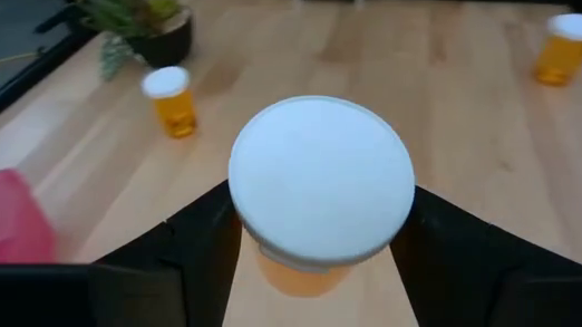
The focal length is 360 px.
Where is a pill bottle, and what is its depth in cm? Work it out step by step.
Pixel: (320, 191)
Edges: (242, 223), (407, 153)
Apparent size = sqrt((407 - 242)^2 + (223 - 153)^2) = 179 px
Actual size: about 4.1 cm
Distance from the camera = focal length * actual size / apparent size = 360 * 4.1 / 179 = 8.2 cm
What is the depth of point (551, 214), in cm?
28.7
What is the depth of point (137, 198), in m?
0.341
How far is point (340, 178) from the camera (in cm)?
8.1
